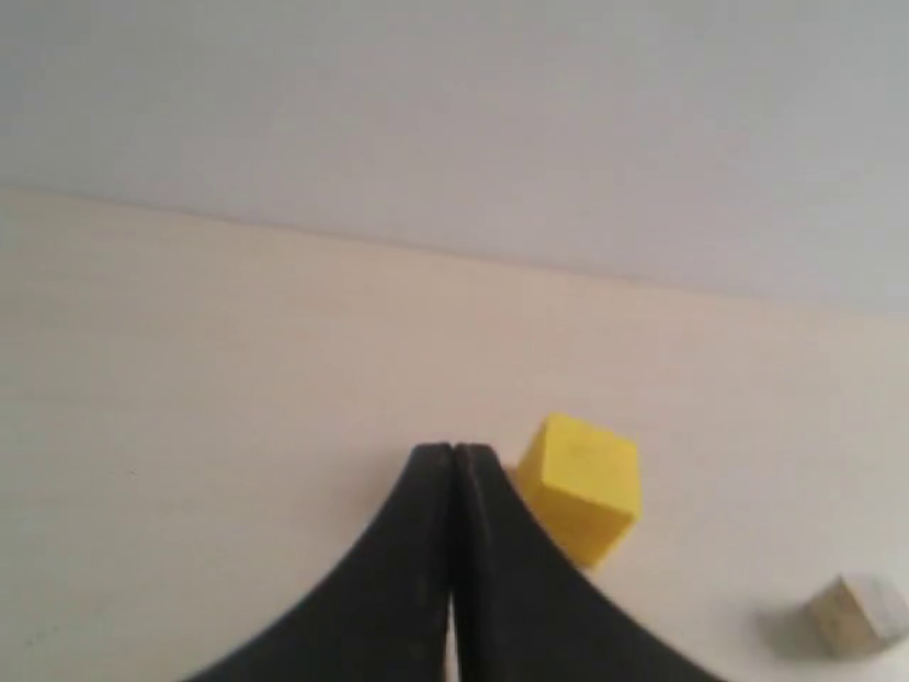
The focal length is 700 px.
* **fingertip distance (the yellow cube at [575, 476]):** 30.5 centimeters
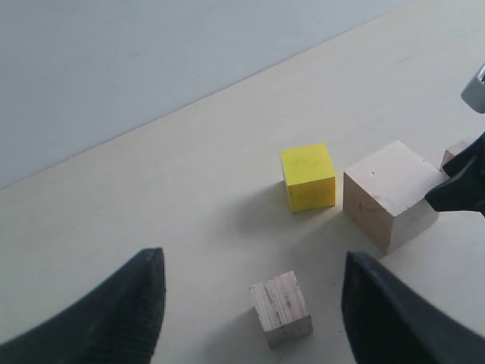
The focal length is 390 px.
* **fingertip distance (the yellow cube):** 37.0 centimeters
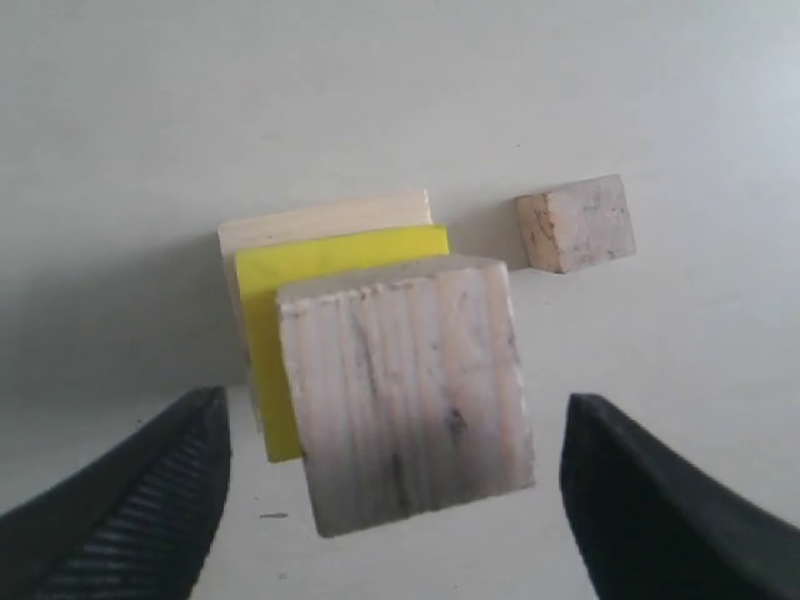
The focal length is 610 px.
* **fingertip distance (the large block at [401, 359]):** 1.5 centimeters
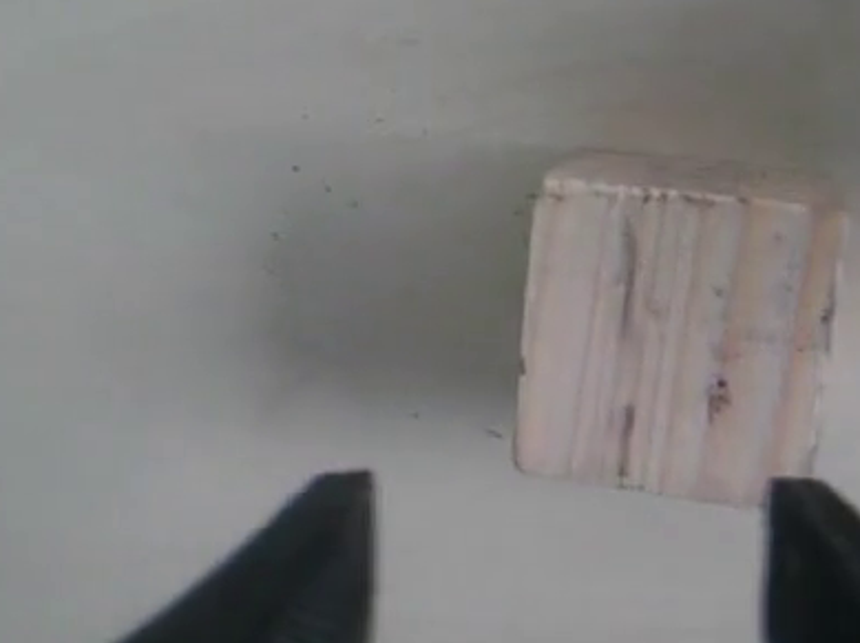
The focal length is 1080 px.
* **fingertip distance (the large block):** 6.1 centimeters
